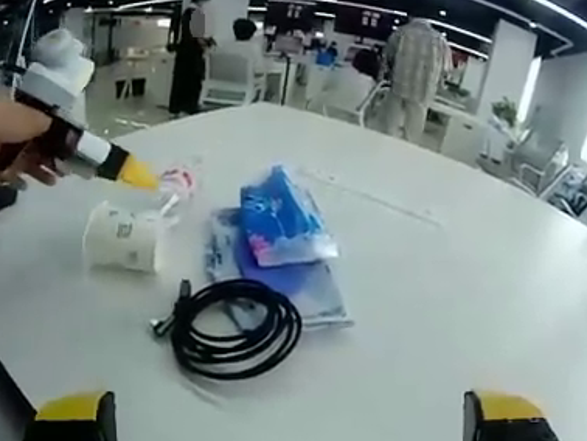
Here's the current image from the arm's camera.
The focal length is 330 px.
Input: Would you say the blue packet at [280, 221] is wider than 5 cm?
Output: Yes.
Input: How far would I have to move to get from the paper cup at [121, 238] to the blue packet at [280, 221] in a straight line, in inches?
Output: 7.0 in.
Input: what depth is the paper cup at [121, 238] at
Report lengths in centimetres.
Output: 29.9 cm.
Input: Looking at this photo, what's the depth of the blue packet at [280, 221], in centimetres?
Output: 37.6 cm.
